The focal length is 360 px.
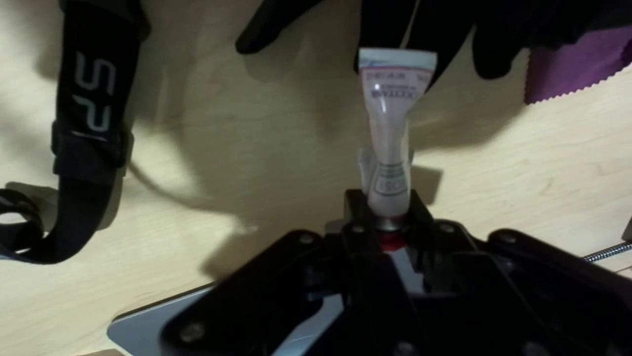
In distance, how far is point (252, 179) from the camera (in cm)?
22.0

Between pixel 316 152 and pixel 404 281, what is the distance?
0.153 meters

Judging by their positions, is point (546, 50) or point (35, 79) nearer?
point (35, 79)

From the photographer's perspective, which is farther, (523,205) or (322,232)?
(523,205)

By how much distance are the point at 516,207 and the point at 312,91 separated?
0.199 meters

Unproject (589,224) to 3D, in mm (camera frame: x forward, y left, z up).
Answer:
(325, -243, -41)

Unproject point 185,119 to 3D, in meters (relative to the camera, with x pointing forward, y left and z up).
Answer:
(0.188, 0.069, 0.031)

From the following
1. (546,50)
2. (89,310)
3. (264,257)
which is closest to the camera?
(264,257)

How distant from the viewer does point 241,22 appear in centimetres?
16.5

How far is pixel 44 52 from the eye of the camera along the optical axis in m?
0.156

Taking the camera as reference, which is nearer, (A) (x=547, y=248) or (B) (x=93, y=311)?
(A) (x=547, y=248)

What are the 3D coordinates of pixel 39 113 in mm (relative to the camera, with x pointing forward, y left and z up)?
(171, 132, 31)

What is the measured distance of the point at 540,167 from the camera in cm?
26.5

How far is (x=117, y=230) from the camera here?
22.4 centimetres

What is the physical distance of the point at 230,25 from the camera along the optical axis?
16.5 centimetres

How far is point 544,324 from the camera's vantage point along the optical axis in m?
0.076

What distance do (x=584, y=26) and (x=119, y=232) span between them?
0.855 feet

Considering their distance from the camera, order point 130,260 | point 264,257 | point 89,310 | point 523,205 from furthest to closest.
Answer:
point 523,205, point 89,310, point 130,260, point 264,257

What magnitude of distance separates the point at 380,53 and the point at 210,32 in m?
0.080

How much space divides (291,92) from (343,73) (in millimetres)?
29

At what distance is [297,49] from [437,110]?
3.65 inches

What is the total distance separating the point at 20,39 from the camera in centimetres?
15.2

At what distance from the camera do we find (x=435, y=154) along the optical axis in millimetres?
237
